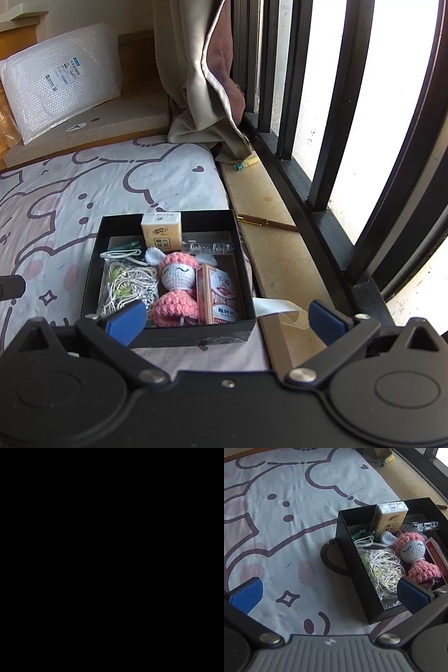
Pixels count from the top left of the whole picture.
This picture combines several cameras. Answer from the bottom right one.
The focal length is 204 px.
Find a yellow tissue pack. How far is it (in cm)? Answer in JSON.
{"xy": [391, 516], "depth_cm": 33.1}
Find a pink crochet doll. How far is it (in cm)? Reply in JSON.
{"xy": [414, 556], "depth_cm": 31.4}
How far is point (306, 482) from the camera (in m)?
0.481
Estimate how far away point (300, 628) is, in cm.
27.5
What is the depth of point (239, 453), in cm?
55.1
